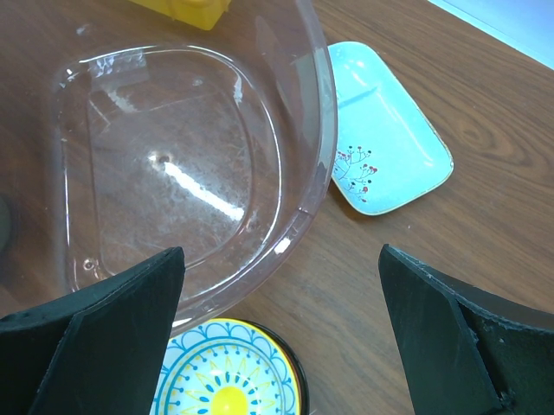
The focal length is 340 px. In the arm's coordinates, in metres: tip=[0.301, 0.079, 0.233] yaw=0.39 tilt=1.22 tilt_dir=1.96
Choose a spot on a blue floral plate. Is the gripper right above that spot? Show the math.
Blue floral plate: at (226, 367)
Where the gripper would land: (283, 300)
Gap right in the image ≈ -0.046 m
Gap up in the image ≈ -0.060 m
Image right, in the arm's axes = (cos(yaw), sin(yaw)) = (cos(0.39), sin(0.39)) = (0.925, 0.380)
Image up, in the arm's axes = (-sin(yaw), cos(yaw)) = (-0.380, 0.925)
Move = gap right × image right + gap up × image up = -0.046 × (0.925, 0.380) + (-0.060) × (-0.380, 0.925) = (-0.020, -0.073) m
Goal = tip + move = (0.301, 0.079) + (-0.020, -0.073) = (0.281, 0.006) m
Distance to move = √((-0.020)² + (-0.073)²) = 0.076 m
Lined up (within 0.02 m)? 0.076 ≥ 0.02, so no
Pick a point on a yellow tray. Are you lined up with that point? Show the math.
Yellow tray: at (201, 13)
Where the gripper would land: (283, 300)
Gap right in the image ≈ -0.107 m
Gap up in the image ≈ 0.360 m
Image right, in the arm's axes = (cos(yaw), sin(yaw)) = (cos(0.39), sin(0.39)) = (0.925, 0.380)
Image up, in the arm's axes = (-sin(yaw), cos(yaw)) = (-0.380, 0.925)
Move = gap right × image right + gap up × image up = -0.107 × (0.925, 0.380) + 0.360 × (-0.380, 0.925) = (-0.236, 0.292) m
Goal = tip + move = (0.301, 0.079) + (-0.236, 0.292) = (0.065, 0.371) m
Distance to move = √((-0.236)² + 0.292²) = 0.375 m
Lined up (within 0.02 m)? 0.375 ≥ 0.02, so no
